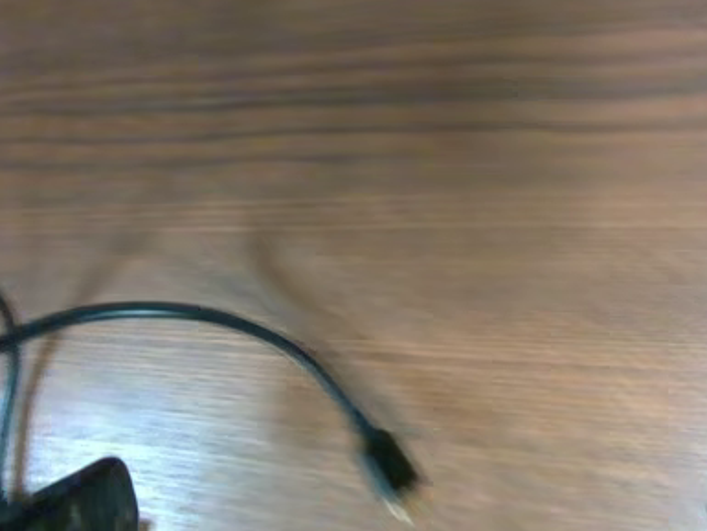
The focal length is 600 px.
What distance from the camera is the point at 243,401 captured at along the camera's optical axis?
0.23 meters

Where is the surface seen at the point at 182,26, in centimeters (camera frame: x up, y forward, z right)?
(8.7, 22.8, -6.1)

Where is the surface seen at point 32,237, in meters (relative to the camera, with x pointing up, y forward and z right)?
(0.011, 0.267, -0.133)

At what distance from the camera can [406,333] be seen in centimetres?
19.9

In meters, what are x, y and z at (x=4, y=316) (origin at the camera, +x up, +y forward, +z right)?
(-0.023, 0.277, -0.150)

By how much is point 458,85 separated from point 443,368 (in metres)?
0.09

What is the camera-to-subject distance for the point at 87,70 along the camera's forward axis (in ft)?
0.81

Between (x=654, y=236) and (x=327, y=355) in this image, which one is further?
(x=327, y=355)

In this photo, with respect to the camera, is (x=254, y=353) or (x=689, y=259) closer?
(x=689, y=259)

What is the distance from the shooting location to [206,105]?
226mm

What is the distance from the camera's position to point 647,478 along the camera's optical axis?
0.17 m

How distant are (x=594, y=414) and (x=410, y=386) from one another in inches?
2.38

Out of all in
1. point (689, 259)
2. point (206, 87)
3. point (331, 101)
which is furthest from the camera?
point (206, 87)

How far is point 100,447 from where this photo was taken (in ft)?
0.85

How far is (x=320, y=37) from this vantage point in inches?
8.09

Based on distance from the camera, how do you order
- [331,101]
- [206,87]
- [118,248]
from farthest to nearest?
[118,248], [206,87], [331,101]

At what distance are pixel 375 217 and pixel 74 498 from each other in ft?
0.44

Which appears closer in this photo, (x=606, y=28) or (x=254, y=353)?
(x=606, y=28)

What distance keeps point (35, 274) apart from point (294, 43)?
0.491 ft

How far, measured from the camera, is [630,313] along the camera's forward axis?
0.17 m

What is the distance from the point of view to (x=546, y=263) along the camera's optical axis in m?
0.18

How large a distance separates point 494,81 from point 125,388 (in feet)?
0.61

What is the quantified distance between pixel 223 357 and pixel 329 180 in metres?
0.08
